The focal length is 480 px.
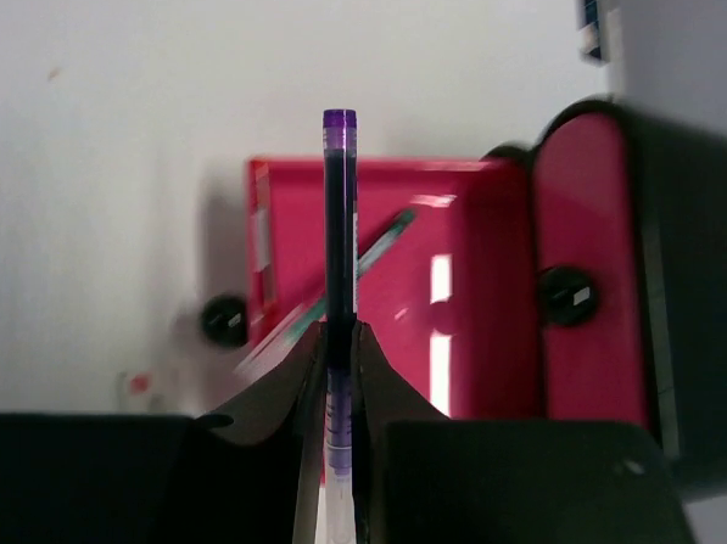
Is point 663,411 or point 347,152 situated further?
point 663,411

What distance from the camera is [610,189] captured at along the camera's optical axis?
0.713 feet

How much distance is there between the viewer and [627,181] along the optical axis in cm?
21.2

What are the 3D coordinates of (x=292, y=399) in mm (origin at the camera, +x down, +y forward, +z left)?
(23, 86, 13)

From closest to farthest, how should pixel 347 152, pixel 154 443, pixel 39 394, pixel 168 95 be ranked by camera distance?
pixel 154 443 < pixel 347 152 < pixel 39 394 < pixel 168 95

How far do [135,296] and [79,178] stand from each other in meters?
0.076

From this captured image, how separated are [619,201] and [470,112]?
0.227 metres

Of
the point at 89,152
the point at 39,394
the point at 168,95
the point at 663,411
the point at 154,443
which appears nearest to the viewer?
the point at 154,443

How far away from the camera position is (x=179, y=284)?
29.2cm

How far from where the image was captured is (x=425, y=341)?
28.6 centimetres

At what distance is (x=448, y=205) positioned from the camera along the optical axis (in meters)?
0.298

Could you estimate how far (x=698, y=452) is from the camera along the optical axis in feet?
0.654

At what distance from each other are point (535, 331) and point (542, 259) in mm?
41

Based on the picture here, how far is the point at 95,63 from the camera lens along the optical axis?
0.953 feet

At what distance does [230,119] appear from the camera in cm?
32.1

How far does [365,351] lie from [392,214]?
184 millimetres

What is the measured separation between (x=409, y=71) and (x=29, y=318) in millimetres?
320

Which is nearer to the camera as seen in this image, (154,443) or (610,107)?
(154,443)

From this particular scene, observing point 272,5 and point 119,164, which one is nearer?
point 119,164

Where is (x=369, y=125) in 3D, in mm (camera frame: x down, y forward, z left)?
(-112, 367, -5)

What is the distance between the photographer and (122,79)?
0.969ft

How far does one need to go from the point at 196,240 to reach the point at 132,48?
128 millimetres

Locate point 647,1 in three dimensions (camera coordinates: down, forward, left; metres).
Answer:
(-0.287, 0.508, -0.302)
